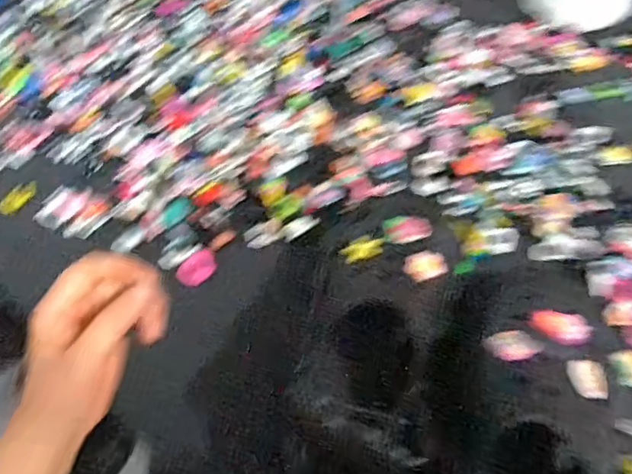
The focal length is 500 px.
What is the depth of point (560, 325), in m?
0.370
